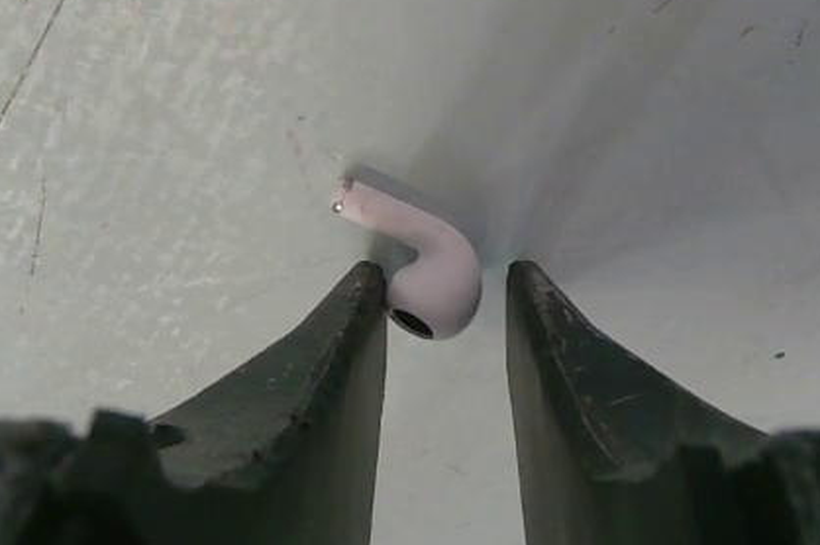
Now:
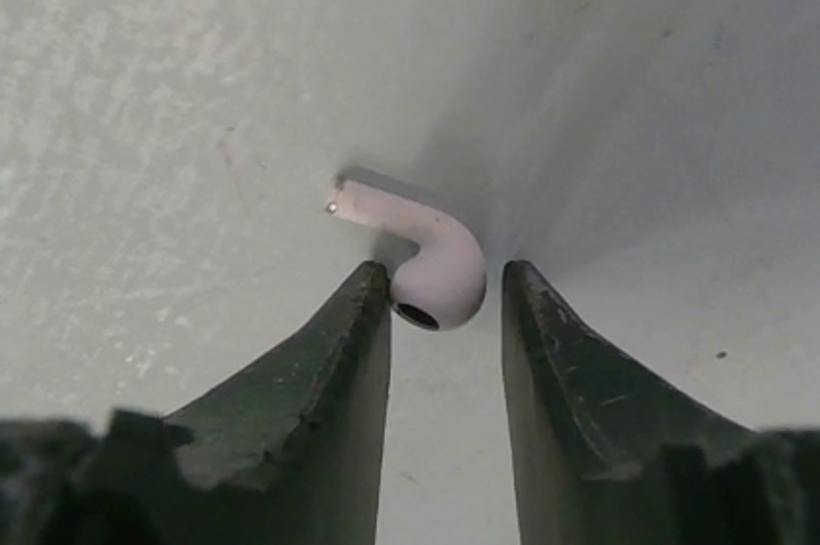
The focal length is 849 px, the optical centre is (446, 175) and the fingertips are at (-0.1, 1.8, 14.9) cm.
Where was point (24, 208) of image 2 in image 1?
[89, 193]
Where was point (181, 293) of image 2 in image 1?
[241, 281]
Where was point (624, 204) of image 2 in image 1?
[693, 201]
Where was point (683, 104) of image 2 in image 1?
[759, 102]
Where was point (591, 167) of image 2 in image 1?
[662, 163]
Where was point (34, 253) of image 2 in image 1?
[96, 239]
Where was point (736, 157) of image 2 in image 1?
[809, 156]
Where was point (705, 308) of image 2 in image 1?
[766, 307]
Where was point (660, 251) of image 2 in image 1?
[725, 250]
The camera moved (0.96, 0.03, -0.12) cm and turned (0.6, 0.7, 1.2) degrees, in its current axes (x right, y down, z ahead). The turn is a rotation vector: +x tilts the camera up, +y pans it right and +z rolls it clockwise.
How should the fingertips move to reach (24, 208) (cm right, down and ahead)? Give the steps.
Same point in image 1: (89, 193)
Lens distortion: small
With the camera's turn undone = (89, 193) rotated by (-0.6, -0.7, -1.2) degrees = (77, 210)
Shift in x = 77 − 24 = 53 px
Pixels from centre = 77 − 446 = -369 px
Depth = (focal length × move right − pixels from centre × move ahead) ÷ shift = (849 × 0.96 − (-369) × (-0.12)) ÷ 53 = (815.04 − 44.28) ÷ 53 = 770.76 ÷ 53 = 14.5 cm
Right of the camera = (x − centre x) × depth ÷ focal length = (24 − 446) × 14.5 ÷ 849 = -7.2 cm
Down from the camera = (y − centre y) × depth ÷ focal length = (208 − 175) × 14.5 ÷ 849 = 0.6 cm
From the fingertips = (right, down, depth) − fingertips = (-7.2, 0.6, 14.5) − (-0.1, 1.8, 14.9) = (-7.1, -1.2, -0.4) cm
Between the fingers? no
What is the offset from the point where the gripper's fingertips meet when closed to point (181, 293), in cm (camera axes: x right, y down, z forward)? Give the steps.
Same point in image 1: (241, 281)
Lens distortion: small
With the camera's turn undone = (241, 281) rotated by (-0.6, -0.7, -1.2) degrees = (232, 295)
Shift in x = 232 − 181 = 51 px
Pixels from centre = 232 − 446 = -214 px
Depth = (focal length × move right − pixels from centre × move ahead) ÷ shift = (849 × 0.96 − (-214) × (-0.12)) ÷ 51 = (815.04 − 25.68) ÷ 51 = 789.36 ÷ 51 = 15.5 cm
Right of the camera = (x − centre x) × depth ÷ focal length = (181 − 446) × 15.5 ÷ 849 = -4.8 cm
Down from the camera = (y − centre y) × depth ÷ focal length = (293 − 175) × 15.5 ÷ 849 = 2.2 cm
From the fingertips = (right, down, depth) − fingertips = (-4.8, 2.2, 15.5) − (-0.1, 1.8, 14.9) = (-4.7, 0.4, 0.6) cm
Between the fingers? maybe
